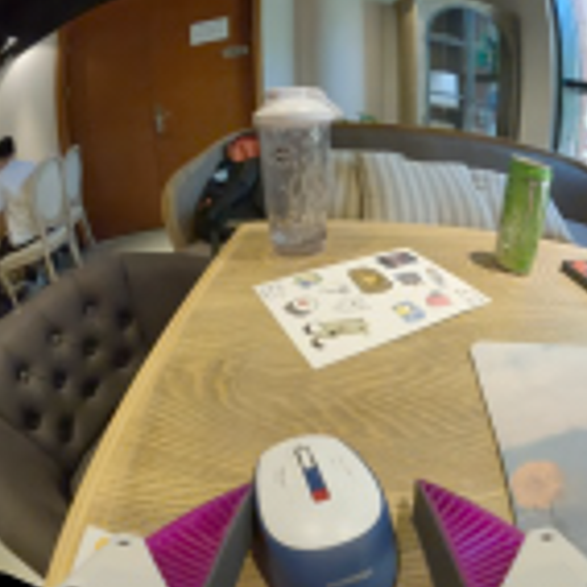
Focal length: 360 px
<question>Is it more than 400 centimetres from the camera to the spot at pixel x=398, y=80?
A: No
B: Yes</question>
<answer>A</answer>
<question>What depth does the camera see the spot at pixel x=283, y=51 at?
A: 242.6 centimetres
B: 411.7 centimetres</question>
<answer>A</answer>
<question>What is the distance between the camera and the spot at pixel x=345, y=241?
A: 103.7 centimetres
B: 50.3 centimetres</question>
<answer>B</answer>
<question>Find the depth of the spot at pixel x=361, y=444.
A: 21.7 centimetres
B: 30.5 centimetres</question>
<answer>A</answer>
